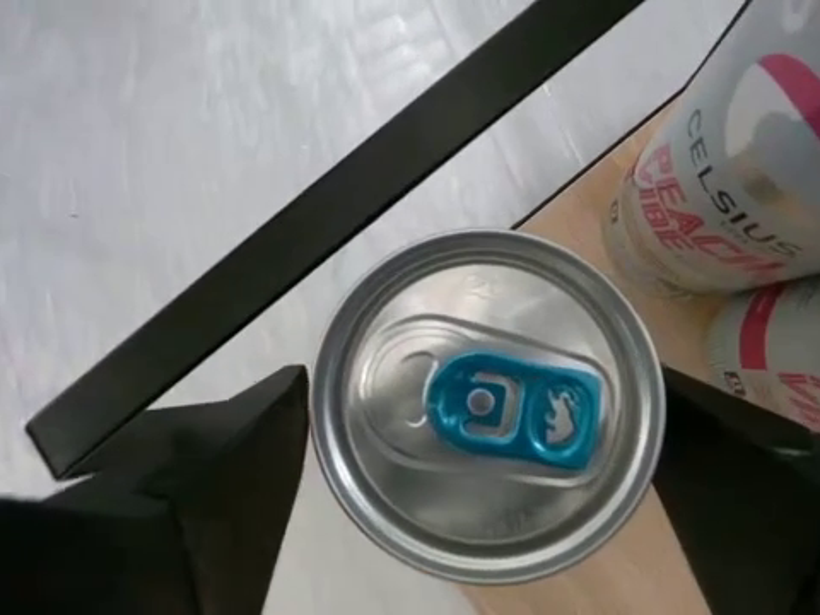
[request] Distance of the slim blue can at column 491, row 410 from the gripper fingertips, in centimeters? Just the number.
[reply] 2.2
